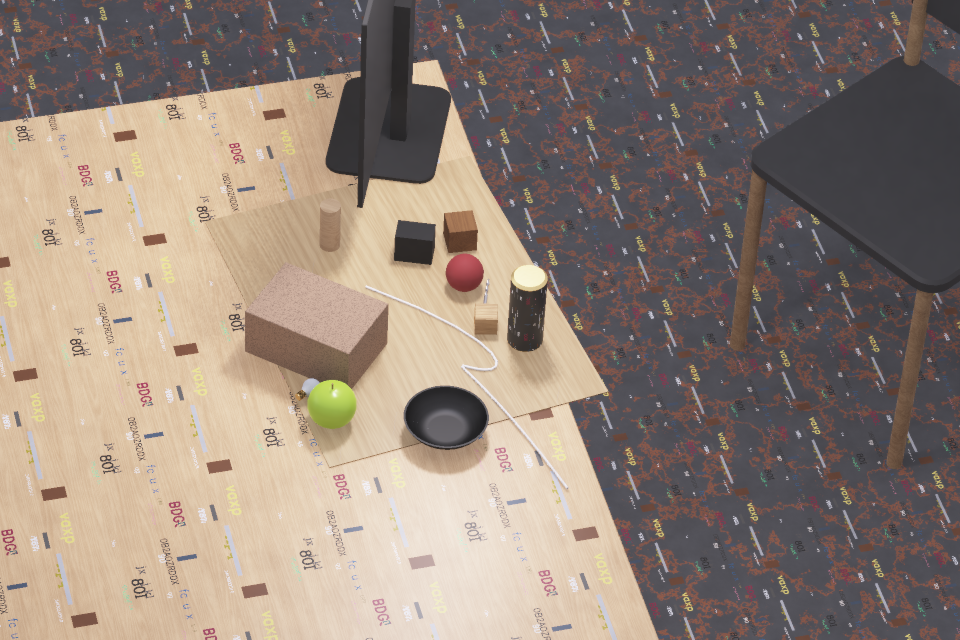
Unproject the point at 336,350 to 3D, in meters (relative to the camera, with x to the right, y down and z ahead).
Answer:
(-0.205, 0.044, 5.176)

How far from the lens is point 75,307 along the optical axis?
5.332 meters

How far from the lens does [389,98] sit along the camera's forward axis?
5666 mm

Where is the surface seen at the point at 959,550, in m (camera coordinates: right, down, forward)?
(0.817, 0.393, 6.172)

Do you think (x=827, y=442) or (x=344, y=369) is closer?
(x=344, y=369)

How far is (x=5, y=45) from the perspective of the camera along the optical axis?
6.985 meters

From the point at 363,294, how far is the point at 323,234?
0.194 metres

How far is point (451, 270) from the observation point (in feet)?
17.561

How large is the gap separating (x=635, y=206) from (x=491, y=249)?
1321mm

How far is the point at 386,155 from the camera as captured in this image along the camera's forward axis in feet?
18.286

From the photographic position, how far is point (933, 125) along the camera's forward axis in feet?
20.481

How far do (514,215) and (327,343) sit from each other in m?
1.571

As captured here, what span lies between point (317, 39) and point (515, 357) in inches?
73.93

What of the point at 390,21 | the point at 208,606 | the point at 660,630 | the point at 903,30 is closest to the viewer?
the point at 208,606

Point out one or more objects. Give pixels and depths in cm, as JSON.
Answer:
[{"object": "can", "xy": [527, 308], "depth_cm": 523.3}]

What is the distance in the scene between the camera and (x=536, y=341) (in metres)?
5.289

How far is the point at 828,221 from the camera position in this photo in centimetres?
608.3
